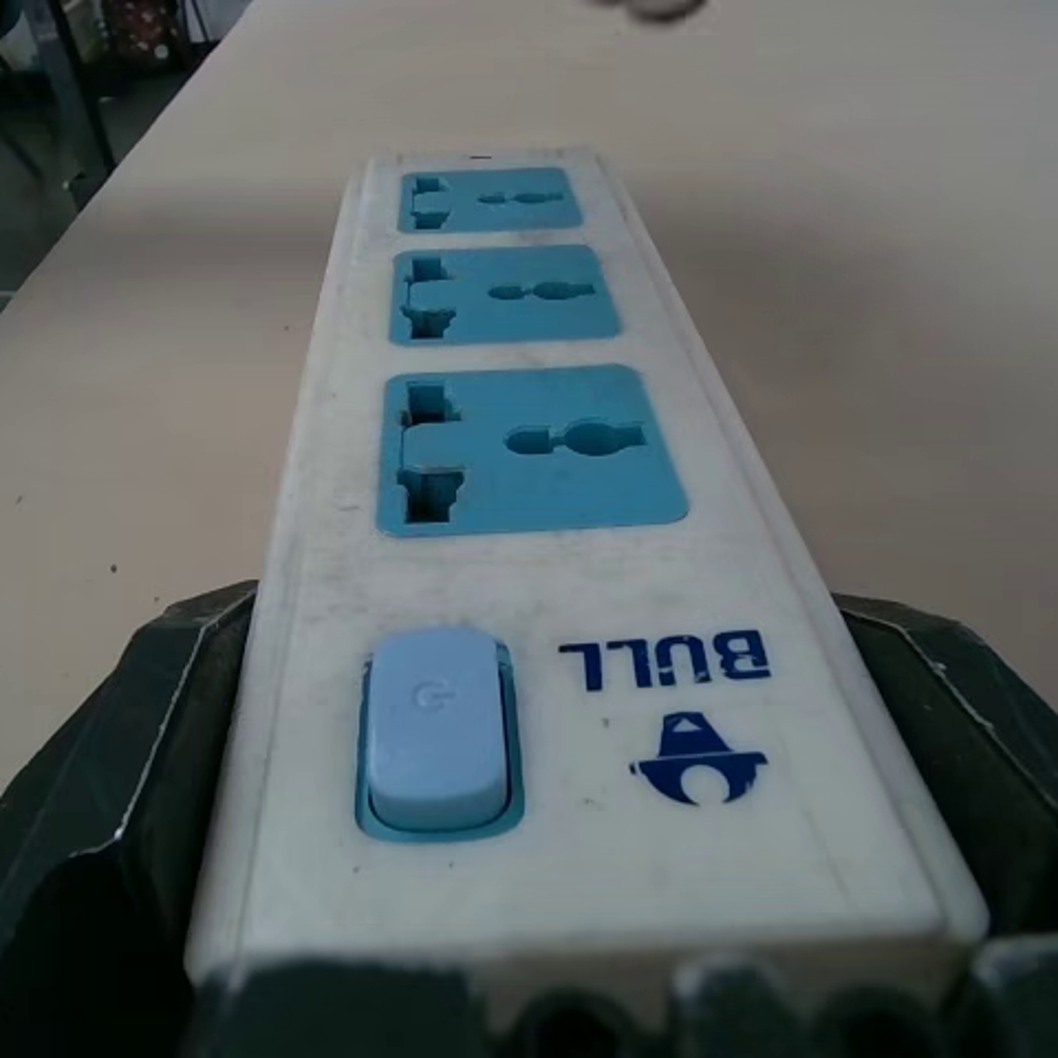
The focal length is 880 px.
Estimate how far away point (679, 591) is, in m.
0.076
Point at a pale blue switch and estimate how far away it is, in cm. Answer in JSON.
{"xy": [433, 721], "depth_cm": 6.6}
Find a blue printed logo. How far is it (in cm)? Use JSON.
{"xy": [697, 743], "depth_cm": 6.5}
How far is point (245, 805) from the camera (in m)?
0.064
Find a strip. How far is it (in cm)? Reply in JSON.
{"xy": [527, 505], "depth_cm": 8.6}
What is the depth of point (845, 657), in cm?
7.2
